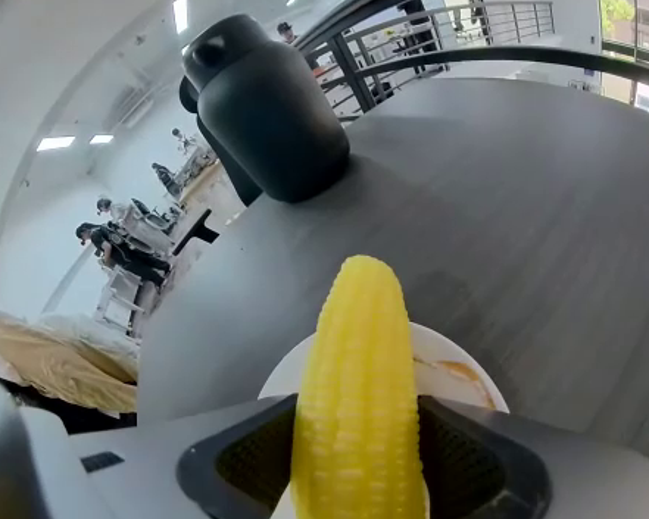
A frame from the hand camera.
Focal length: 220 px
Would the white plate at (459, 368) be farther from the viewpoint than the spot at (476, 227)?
Nope.
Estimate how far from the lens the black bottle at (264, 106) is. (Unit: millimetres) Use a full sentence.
Relative to the camera, the black bottle at (264, 106) sits at a depth of 189 millimetres.
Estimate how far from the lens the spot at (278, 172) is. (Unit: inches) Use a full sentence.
The spot at (278, 172) lies at roughly 9.3 inches from the camera.
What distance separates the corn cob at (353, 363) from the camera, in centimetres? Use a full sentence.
From where the picture was taken, the corn cob at (353, 363) is about 7.7 centimetres away.
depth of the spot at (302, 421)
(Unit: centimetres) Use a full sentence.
The camera sees the spot at (302, 421) at a depth of 7.1 centimetres.
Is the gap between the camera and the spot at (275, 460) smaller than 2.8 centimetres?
Nope.
